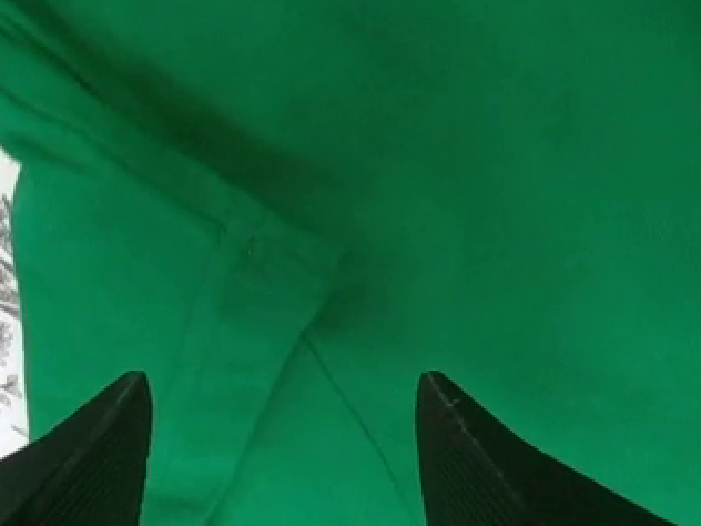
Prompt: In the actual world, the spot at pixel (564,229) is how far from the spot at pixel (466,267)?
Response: 2.0 cm

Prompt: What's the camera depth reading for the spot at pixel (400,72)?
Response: 14.9 cm

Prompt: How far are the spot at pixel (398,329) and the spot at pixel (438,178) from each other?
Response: 3.6 cm

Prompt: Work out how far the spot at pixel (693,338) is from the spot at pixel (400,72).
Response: 7.4 cm

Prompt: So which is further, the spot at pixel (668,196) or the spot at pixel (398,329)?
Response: The spot at pixel (398,329)

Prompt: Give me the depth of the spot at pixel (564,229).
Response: 15.9 cm

